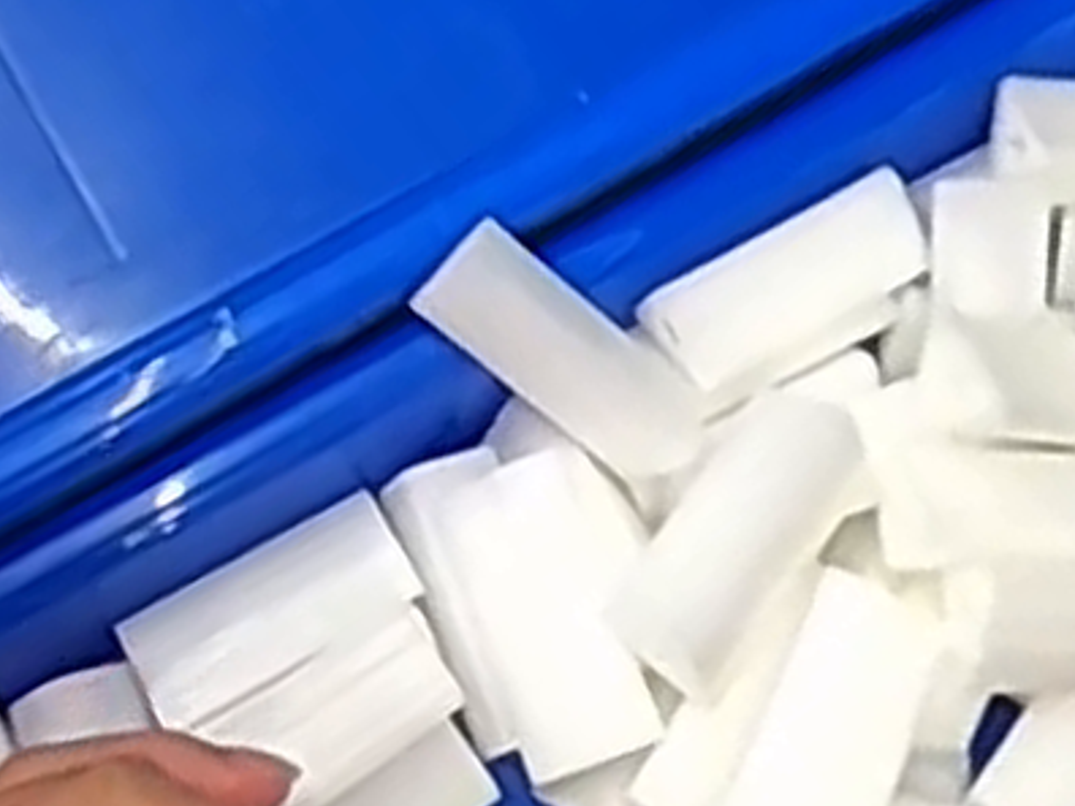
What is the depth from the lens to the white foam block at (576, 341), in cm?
30.4
